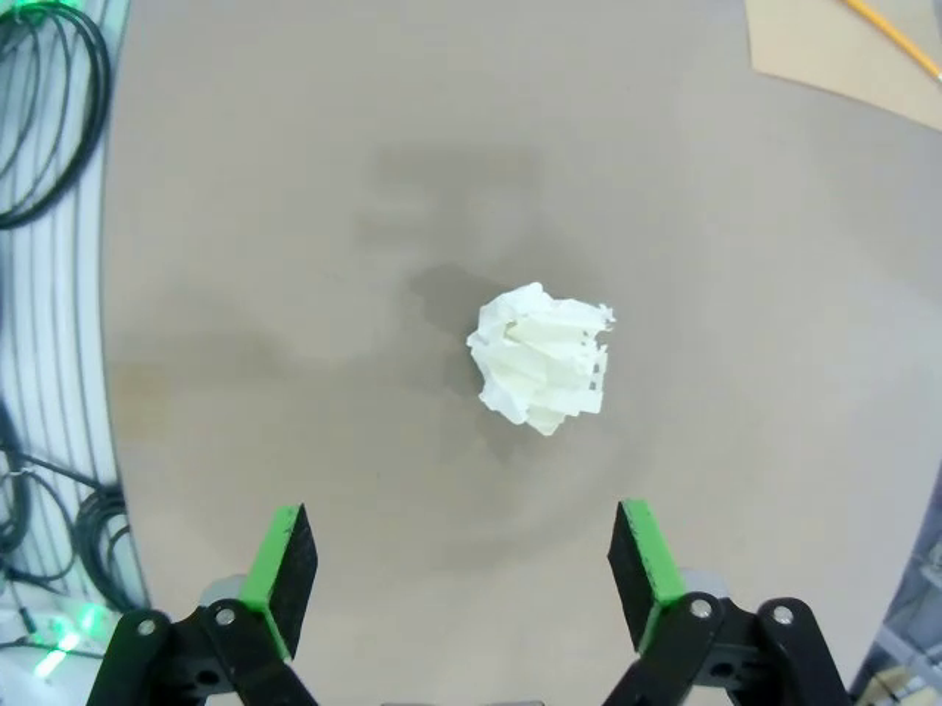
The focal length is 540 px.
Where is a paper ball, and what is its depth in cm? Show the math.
Location: (540, 355)
Edge pixels: (469, 335), (602, 379)
Size in the image = sqrt((602 - 469)^2 + (379 - 335)^2) = 140 px
True size ≈ 6.6 cm
Distance from the camera = focal length * true size / size in the image = 540 * 6.6 / 140 = 25.5 cm
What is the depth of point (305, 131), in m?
0.23
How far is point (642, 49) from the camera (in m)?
0.24
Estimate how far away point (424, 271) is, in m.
0.25
